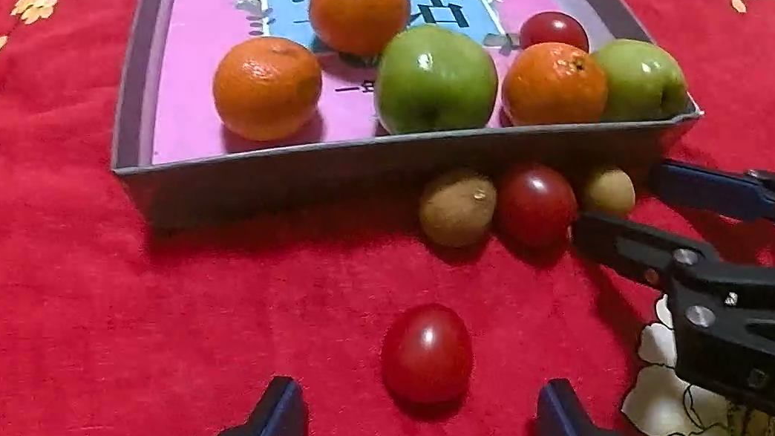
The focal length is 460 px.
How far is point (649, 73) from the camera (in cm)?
15.6
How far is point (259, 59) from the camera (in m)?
0.133
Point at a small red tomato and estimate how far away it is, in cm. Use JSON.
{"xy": [427, 354], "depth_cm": 12.8}
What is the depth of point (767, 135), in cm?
22.0
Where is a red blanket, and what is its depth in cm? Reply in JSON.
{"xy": [64, 280], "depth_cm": 12.3}
